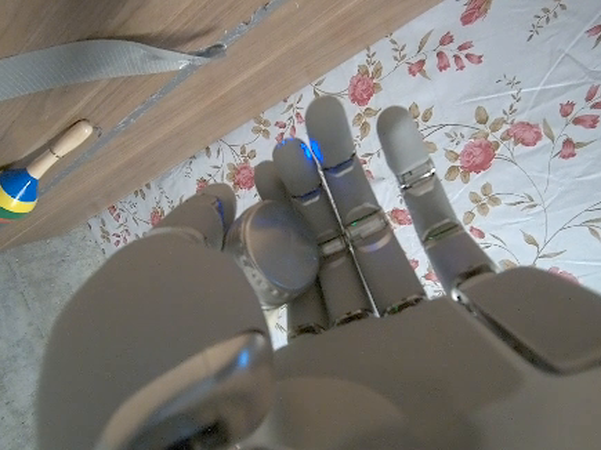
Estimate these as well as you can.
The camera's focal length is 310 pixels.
From the camera, how far is point (209,6)? No need to be exact.
Answer:
About 27 centimetres.
Which one is closer to the lens, point (253,109) or point (131,211), in this image?
Answer:
Point (253,109).
I'm wondering how far point (57,131) is from point (131,211). No need to be exact.
Answer:
About 50 centimetres.
What's the depth of point (351,15) in this frame? No need to be exact.
Answer:
About 41 centimetres.
